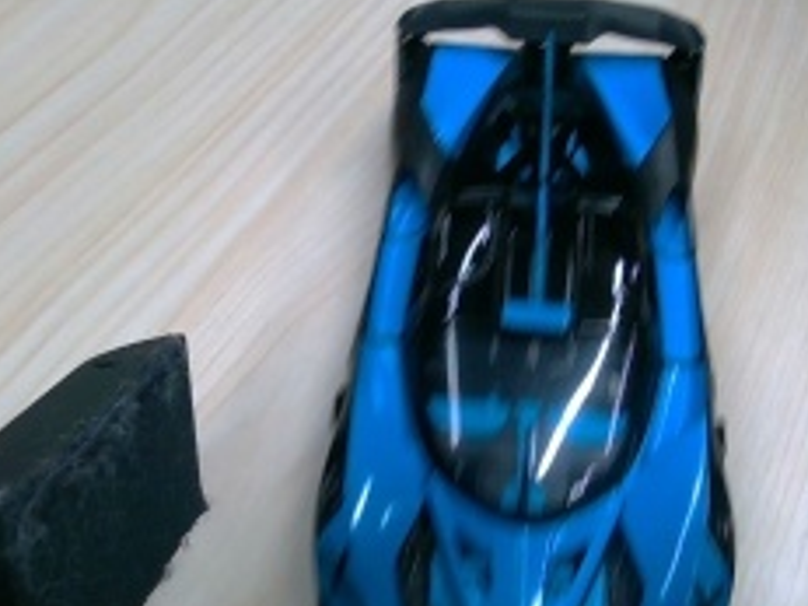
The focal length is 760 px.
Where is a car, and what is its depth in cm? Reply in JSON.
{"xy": [526, 541], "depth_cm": 12.4}
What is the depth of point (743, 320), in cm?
16.8
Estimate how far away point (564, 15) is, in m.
0.172
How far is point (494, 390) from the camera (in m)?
0.133
